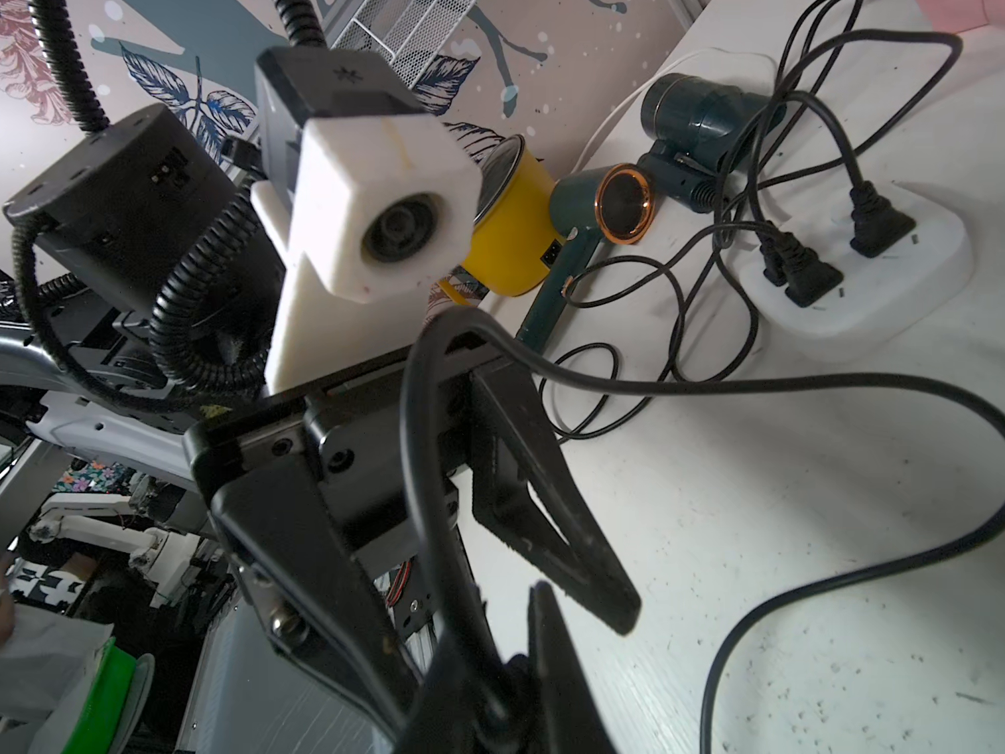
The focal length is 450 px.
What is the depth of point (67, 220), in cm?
13.5
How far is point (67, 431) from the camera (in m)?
0.335
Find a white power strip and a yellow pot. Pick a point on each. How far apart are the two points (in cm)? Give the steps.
White power strip: pixel (899, 285), depth ≈ 23.9 cm
Yellow pot: pixel (518, 243), depth ≈ 54.3 cm
Gap across the image ≈ 21.3 cm
Depth gap = 54.3 − 23.9 = 30.4 cm
Distance = √(gap across the image² + depth gap²) = √(21.3² + 30.4²) = 37.1 cm
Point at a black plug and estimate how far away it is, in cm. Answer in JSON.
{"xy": [881, 224], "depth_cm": 24.6}
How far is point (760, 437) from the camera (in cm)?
28.3
